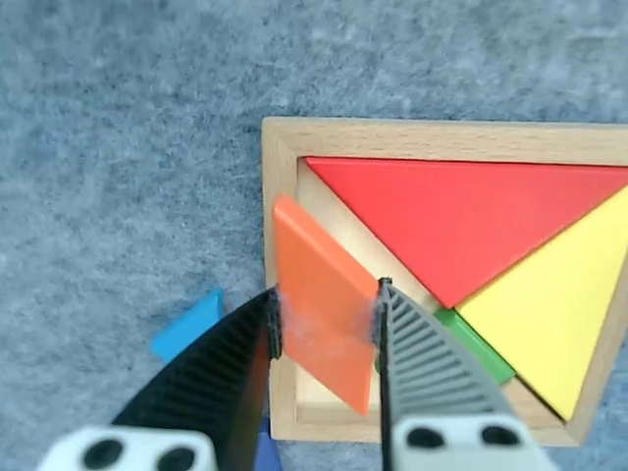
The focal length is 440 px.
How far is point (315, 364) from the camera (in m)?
0.131
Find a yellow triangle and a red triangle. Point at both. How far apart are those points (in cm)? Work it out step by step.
Yellow triangle: pixel (540, 314), depth ≈ 13.8 cm
Red triangle: pixel (458, 221), depth ≈ 12.8 cm
Offset in the image plane ≈ 4.0 cm
Depth offset = 13.8 − 12.8 = 1.0 cm
Distance = √(offset in the image plane² + depth offset²) = √(4.0² + 1.0²) = 4.1 cm
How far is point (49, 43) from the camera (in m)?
0.119
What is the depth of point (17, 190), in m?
0.134
